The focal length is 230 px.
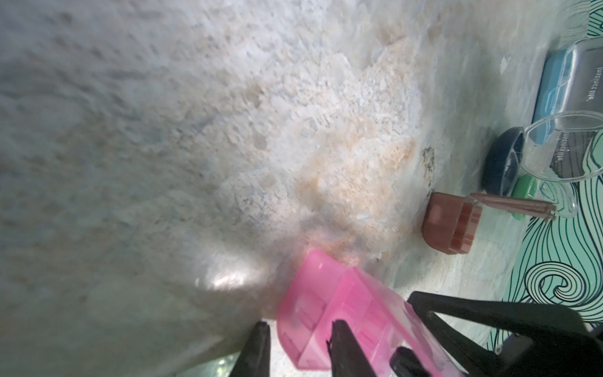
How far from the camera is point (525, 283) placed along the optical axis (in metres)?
0.605

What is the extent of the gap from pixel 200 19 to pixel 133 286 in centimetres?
7.1

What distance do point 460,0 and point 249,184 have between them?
165mm

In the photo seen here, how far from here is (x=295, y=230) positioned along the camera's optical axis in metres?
0.098

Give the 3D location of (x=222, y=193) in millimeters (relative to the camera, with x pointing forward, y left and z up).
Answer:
(75, 26, -2)

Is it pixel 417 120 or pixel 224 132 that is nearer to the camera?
pixel 224 132

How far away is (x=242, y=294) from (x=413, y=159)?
12.2cm

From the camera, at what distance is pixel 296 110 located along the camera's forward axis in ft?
0.282

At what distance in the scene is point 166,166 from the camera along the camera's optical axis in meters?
0.064

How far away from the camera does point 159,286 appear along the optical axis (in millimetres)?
69

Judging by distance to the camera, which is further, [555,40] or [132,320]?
[555,40]

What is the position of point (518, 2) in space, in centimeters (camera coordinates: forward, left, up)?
(20.0, -18.2, 14.6)

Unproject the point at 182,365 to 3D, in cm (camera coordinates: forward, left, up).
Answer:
(7.9, 4.2, -5.8)

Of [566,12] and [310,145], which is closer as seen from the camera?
[310,145]

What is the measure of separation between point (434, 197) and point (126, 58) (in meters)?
0.186

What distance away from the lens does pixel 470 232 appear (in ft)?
0.608

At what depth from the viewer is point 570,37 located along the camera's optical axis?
36.6 centimetres

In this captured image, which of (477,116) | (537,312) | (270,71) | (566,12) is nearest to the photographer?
(270,71)

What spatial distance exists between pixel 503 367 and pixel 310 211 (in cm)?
15.6

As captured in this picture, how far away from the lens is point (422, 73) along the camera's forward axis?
0.132m

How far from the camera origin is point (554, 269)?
1.900 feet

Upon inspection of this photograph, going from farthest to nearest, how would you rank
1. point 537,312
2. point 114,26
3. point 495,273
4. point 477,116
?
point 495,273
point 477,116
point 537,312
point 114,26

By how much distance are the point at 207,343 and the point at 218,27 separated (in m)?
0.097
